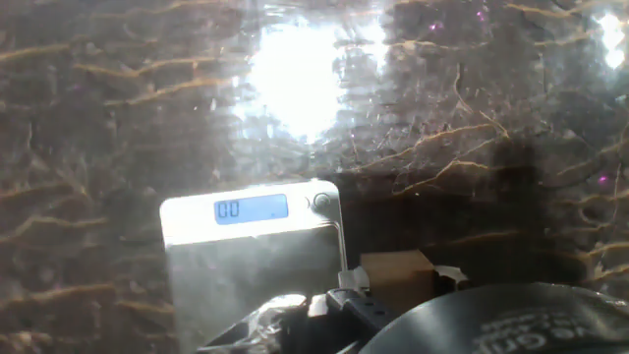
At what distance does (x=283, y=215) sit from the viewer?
0.875 ft

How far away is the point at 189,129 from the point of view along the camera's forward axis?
0.27 meters

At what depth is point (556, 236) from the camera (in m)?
0.27

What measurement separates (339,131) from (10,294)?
0.23m

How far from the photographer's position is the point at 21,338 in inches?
11.14

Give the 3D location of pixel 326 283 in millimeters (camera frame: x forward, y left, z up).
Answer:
(272, -3, -63)

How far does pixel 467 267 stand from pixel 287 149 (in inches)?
5.22

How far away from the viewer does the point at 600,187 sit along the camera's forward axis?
27.0 cm

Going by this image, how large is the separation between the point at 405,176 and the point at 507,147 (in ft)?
0.21

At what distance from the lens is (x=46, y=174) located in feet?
0.89

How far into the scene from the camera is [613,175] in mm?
270

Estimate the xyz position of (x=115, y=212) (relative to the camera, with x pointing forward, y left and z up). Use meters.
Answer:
(0.273, 0.125, -0.020)

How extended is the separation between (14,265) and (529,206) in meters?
0.32

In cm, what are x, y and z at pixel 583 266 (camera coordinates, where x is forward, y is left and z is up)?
(27.6, -16.2, -5.4)

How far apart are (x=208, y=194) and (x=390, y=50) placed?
137 mm

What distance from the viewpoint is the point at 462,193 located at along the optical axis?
271 mm

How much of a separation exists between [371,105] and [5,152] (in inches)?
8.76

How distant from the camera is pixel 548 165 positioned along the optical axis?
0.882ft
